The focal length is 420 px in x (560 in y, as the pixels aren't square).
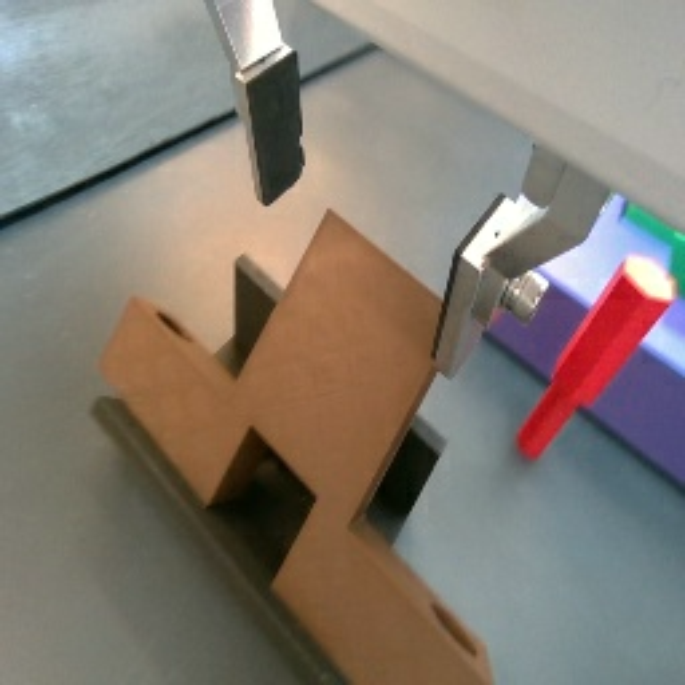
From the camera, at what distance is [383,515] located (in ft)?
0.66

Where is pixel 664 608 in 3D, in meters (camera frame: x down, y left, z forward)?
(0.101, -0.167, 0.210)

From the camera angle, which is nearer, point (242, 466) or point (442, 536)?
point (242, 466)

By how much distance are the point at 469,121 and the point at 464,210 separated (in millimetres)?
139

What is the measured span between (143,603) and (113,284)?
0.474 feet

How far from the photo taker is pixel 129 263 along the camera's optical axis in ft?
0.86

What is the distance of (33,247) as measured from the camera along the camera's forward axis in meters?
0.25

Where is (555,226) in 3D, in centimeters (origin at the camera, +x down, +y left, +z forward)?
(-2.0, -5.0, 9.5)

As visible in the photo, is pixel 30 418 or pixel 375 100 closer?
pixel 30 418

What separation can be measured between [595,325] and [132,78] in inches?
12.81

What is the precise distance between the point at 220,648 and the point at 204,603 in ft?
0.05

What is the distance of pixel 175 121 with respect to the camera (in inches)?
12.88

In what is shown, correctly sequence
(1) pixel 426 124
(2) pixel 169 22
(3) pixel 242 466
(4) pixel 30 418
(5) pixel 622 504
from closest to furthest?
1. (3) pixel 242 466
2. (4) pixel 30 418
3. (5) pixel 622 504
4. (2) pixel 169 22
5. (1) pixel 426 124

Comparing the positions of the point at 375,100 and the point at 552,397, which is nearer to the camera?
the point at 552,397

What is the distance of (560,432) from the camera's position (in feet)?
0.84

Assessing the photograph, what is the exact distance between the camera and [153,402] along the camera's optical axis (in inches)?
6.83

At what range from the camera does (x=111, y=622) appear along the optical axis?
164 mm

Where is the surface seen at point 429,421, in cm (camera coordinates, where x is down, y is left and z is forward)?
(3.5, -5.5, 24.2)

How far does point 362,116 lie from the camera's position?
418 millimetres

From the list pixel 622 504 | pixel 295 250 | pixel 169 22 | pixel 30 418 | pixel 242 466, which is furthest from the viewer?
pixel 169 22

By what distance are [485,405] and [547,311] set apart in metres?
0.06

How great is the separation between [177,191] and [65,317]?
4.30 inches

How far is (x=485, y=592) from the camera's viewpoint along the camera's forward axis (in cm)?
19.7
